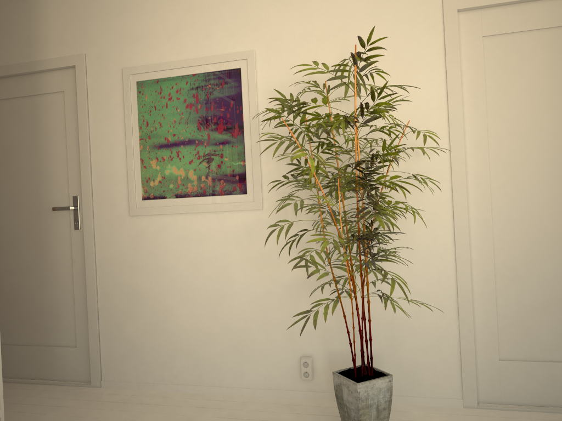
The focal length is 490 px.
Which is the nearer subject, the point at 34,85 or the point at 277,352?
the point at 277,352

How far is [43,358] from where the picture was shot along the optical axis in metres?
3.10

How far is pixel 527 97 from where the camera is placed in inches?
92.8

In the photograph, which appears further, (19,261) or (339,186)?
(19,261)

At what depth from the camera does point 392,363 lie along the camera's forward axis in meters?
2.50

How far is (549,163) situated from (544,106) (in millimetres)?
273

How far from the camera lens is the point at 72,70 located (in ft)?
9.90

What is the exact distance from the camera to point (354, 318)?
8.37 ft

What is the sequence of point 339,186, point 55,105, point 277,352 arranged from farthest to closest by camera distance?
point 55,105
point 277,352
point 339,186

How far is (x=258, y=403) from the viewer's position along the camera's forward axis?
102 inches

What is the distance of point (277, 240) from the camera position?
2157 mm

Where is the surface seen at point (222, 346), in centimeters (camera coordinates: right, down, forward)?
(-33, 79, 275)

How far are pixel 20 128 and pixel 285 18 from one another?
185cm

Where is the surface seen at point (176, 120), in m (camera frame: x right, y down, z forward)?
(-0.60, -0.50, 2.79)

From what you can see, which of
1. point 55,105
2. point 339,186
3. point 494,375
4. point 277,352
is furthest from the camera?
point 55,105

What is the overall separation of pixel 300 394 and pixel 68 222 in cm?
175

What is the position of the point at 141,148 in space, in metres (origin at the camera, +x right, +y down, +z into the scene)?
(-0.82, -0.34, 2.85)

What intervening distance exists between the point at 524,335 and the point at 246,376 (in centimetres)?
145

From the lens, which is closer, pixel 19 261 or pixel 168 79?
pixel 168 79

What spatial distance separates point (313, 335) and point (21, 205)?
204 cm

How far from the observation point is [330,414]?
2.41 meters

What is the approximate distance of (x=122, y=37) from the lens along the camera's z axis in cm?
289

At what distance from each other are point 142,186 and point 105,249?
463 millimetres
